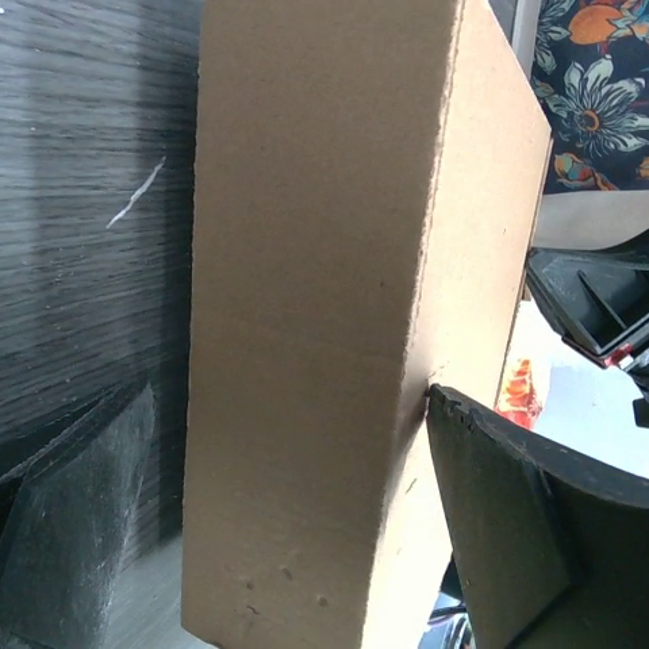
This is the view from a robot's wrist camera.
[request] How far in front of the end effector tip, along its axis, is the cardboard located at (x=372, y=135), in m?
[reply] 0.016
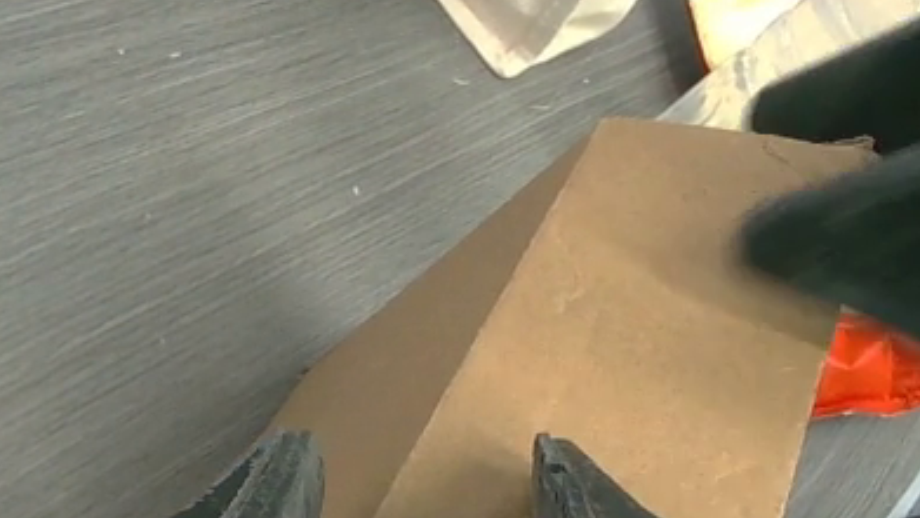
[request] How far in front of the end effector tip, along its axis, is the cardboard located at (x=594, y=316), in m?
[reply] 0.036
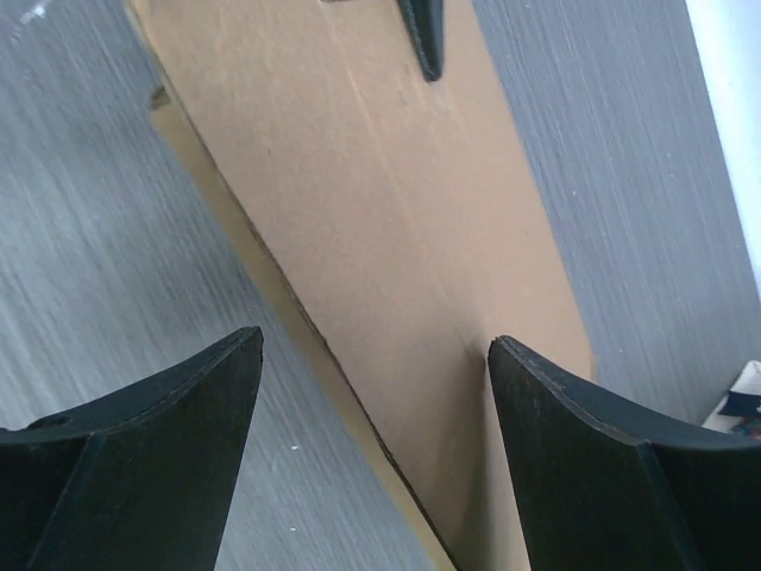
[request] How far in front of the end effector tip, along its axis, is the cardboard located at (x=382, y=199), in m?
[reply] 0.022
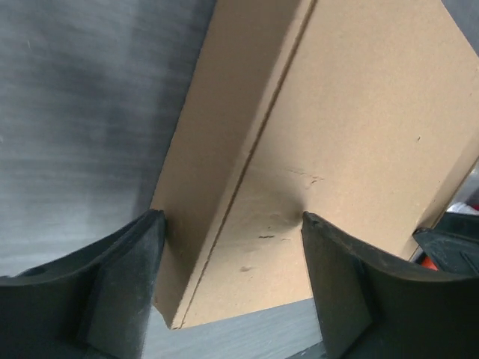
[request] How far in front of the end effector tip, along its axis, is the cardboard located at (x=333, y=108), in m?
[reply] 0.027
